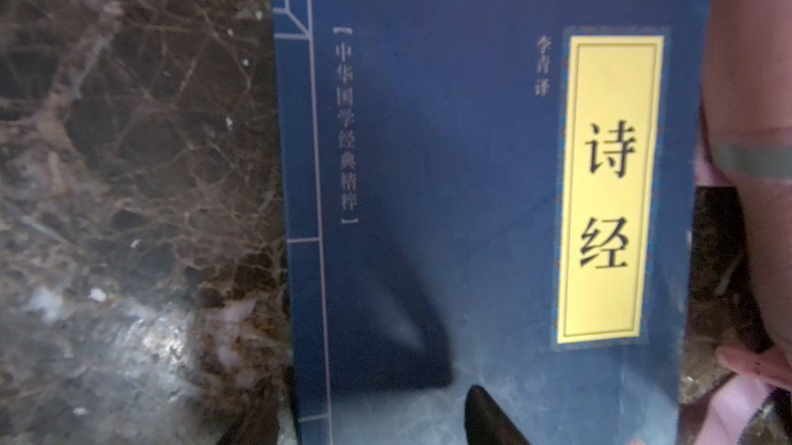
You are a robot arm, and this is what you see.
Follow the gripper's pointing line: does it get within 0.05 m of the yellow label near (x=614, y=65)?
no

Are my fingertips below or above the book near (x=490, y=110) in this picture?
below

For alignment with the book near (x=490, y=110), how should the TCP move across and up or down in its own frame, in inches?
1 in to the right, 3 in up

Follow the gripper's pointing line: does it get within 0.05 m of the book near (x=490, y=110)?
no

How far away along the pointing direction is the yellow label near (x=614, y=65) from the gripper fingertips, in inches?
roughly 2 in

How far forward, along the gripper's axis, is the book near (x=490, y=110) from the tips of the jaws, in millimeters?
roughly 35 mm

